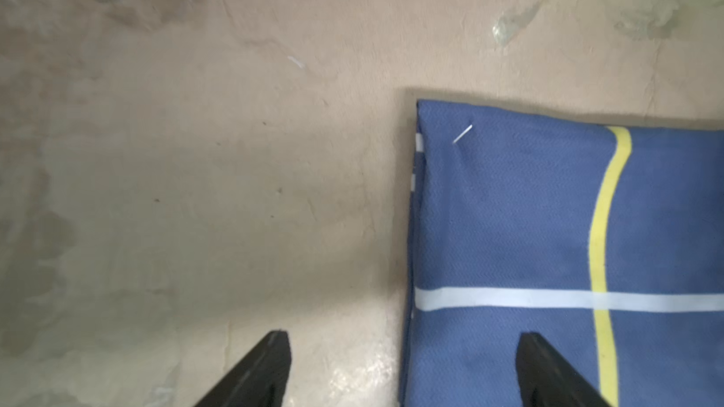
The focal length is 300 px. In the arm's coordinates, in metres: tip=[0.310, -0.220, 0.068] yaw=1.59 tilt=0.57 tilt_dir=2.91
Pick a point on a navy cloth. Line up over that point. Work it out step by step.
Navy cloth: at (504, 198)
Where the gripper would land: (390, 297)
Error right in the image ≈ 0.058 m
Error up in the image ≈ 0.045 m
Image right, in the arm's axes = (cos(yaw), sin(yaw)) = (cos(1.59), sin(1.59)) = (-0.019, 1.000)
Image up, in the arm's axes = (-sin(yaw), cos(yaw)) = (-1.000, -0.019)
Move = error right × image right + error up × image up = 0.058 × (-0.019, 1.000) + 0.045 × (-1.000, -0.019) = (-0.046, 0.057) m
New position = tip + move = (0.310, -0.220) + (-0.046, 0.057) = (0.264, -0.163) m
Length of the move = √((-0.046)² + 0.057²) = 0.073 m
Lined up before moving (within 0.02 m)? 0.073 ≥ 0.02, so no
